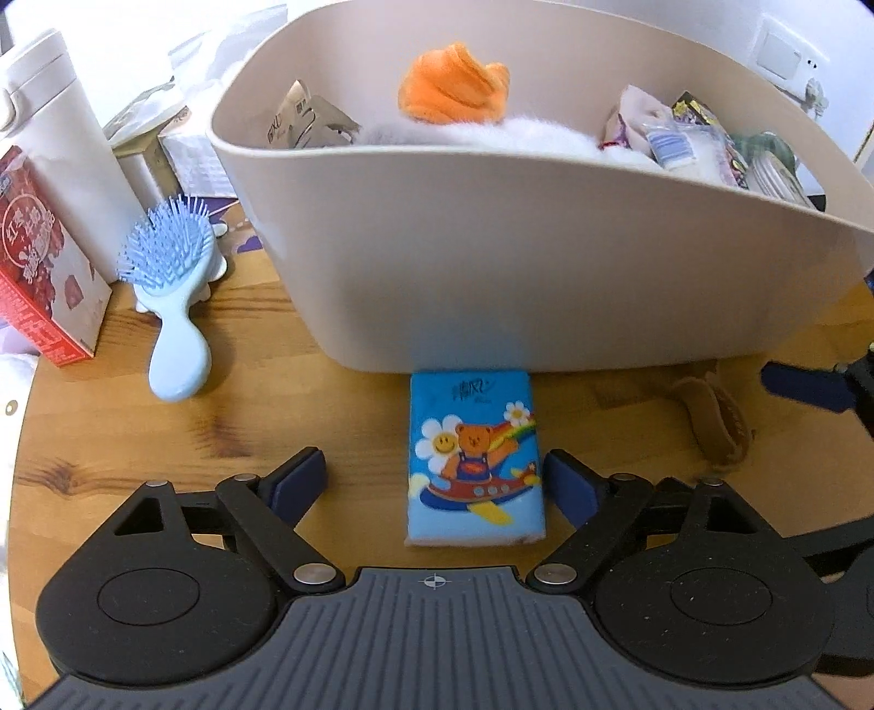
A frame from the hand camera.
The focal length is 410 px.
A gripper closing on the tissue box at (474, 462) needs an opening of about 0.047 m.
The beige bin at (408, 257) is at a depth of 0.103 m.
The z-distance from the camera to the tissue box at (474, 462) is 0.143 m.
